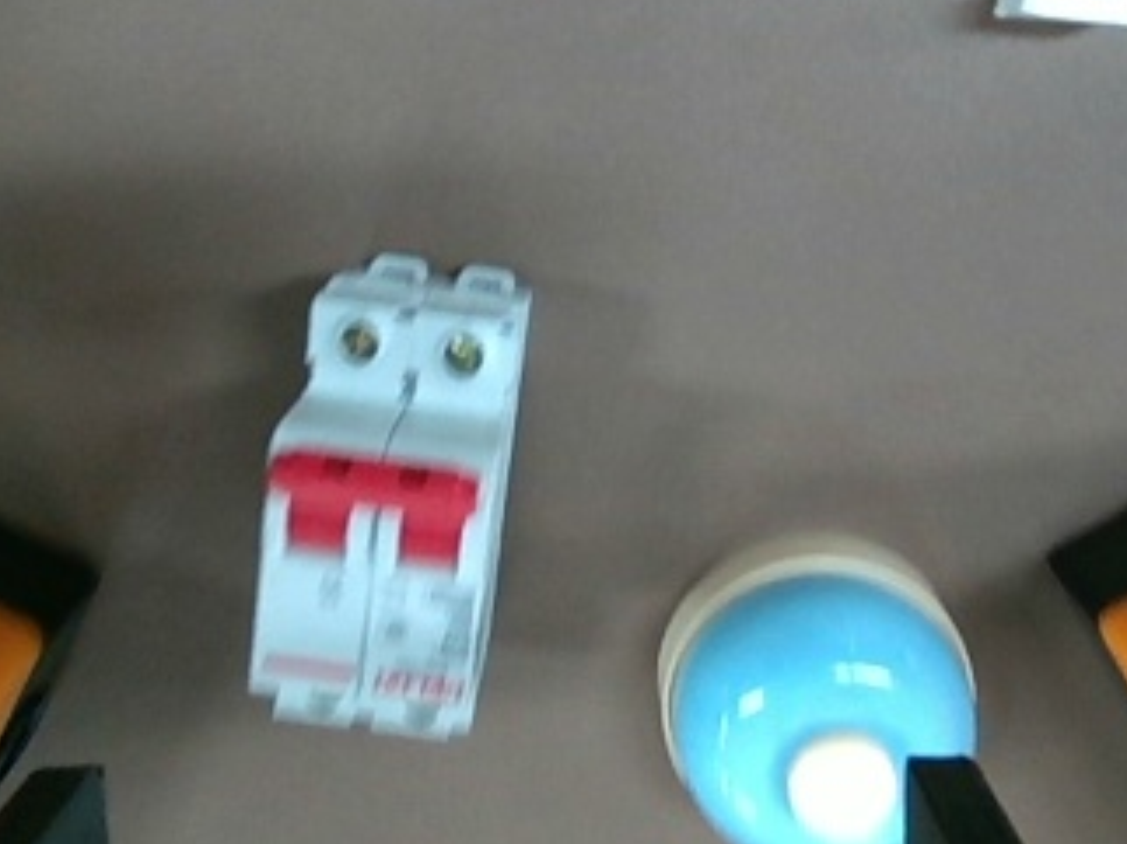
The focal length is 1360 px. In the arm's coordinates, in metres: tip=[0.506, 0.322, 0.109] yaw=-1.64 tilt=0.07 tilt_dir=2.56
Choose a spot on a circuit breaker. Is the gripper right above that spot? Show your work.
Circuit breaker: pixel (386, 502)
Spot straight below the gripper: (557, 483)
Error right in the picture ≈ -0.022 m
Error up in the picture ≈ 0.020 m
Picture right, in the arm's axes = (cos(yaw), sin(yaw)) = (cos(-1.64), sin(-1.64)) = (-0.069, -0.998)
Picture up, in the arm's axes = (-sin(yaw), cos(yaw)) = (0.998, -0.069)
Move = error right * picture right + error up * picture up = -0.022 * (-0.069, -0.998) + 0.020 * (0.998, -0.069) = (0.021, 0.021) m
Target = tip + move = (0.506, 0.322) + (0.021, 0.021) = (0.527, 0.343) m
Distance to move = sqrt(0.021^2 + 0.021^2) = 0.030 m
Lined up (within 0.02 m)? 0.030 >= 0.02, so no
